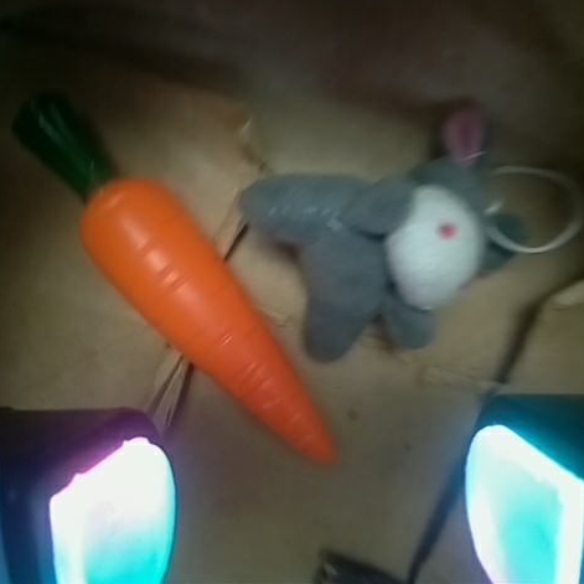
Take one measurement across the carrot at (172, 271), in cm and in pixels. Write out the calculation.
Physical size ≈ 12.6 cm
Endpoints: (24, 109), (333, 447)
Size in the image = √((333 - 24)² + (447 - 109)²) = 458 px
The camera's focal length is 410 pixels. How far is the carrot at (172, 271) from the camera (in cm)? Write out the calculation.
Depth = focal length · physical size / size in the image = 410 · 12.6 / 458 = 11.3 cm
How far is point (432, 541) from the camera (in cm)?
14.2
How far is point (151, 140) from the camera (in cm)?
12.3
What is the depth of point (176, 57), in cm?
12.2
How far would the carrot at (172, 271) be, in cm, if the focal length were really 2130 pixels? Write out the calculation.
Depth = focal length · physical size / size in the image = 2130 · 12.6 / 458 = 58.6 cm
